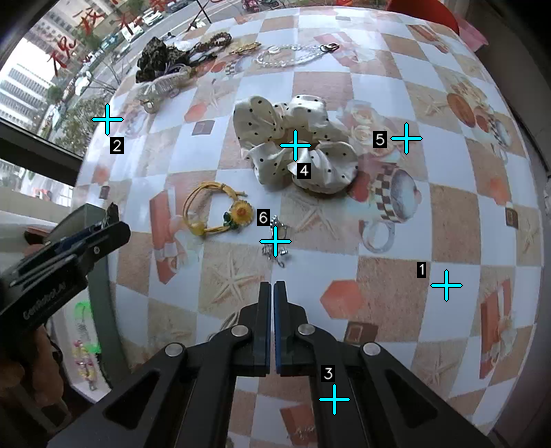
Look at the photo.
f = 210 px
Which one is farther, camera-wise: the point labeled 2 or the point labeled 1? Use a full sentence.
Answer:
Checking the point labeled 2 against the point labeled 1, the farther from the camera turns out to be the point labeled 2.
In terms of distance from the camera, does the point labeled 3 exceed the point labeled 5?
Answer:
No
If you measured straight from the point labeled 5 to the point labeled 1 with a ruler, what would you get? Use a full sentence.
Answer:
The actual distance between the point labeled 5 and the point labeled 1 is close to 0.133 meters.
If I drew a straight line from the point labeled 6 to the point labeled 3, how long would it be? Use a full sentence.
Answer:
Measured point to point, the point labeled 6 and the point labeled 3 are 0.128 meters apart.
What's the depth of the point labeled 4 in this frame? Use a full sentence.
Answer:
The camera's distance to the point labeled 4 comes out to 0.149 meters.
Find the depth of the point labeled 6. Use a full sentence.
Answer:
Relative to the camera, the point labeled 6 sits at a depth of 0.165 meters.
